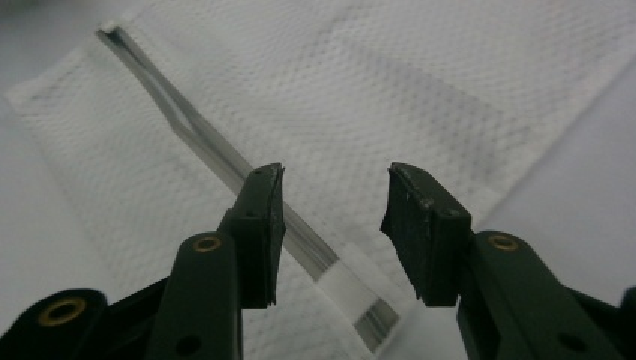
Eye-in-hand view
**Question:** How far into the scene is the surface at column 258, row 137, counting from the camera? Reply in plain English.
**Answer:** Depth: 18.3 cm.

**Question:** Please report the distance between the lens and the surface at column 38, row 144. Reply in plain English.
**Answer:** Looks like 21.8 cm.

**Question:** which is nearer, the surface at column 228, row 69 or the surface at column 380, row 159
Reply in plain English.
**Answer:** The nearer one is the surface at column 380, row 159.

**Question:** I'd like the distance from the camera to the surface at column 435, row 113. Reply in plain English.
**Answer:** Around 17.3 cm.

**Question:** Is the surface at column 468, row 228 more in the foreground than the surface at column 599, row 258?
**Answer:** Yes.

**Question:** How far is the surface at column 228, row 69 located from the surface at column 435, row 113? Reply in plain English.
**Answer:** 13.0 cm or so.

